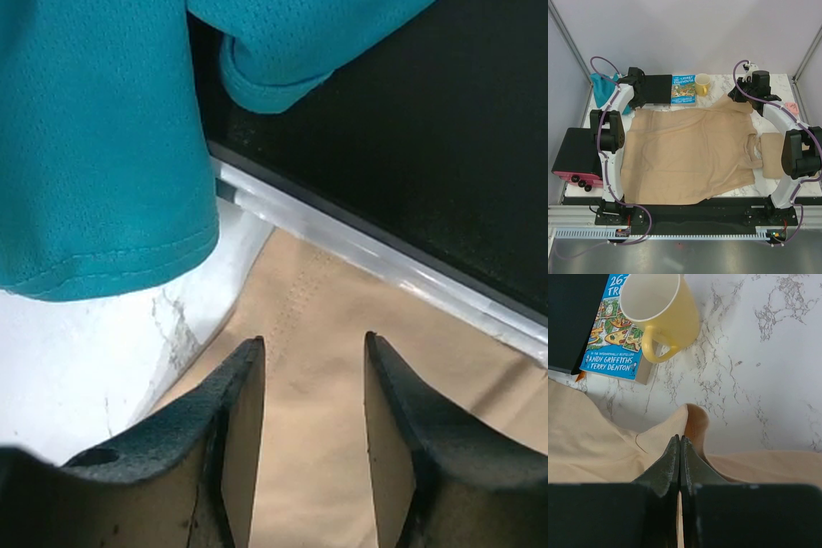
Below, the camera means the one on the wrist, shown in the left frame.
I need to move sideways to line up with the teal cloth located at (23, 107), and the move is 6 cm left.
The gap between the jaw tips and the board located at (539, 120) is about 8 cm.
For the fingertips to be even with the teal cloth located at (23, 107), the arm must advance 2 cm.
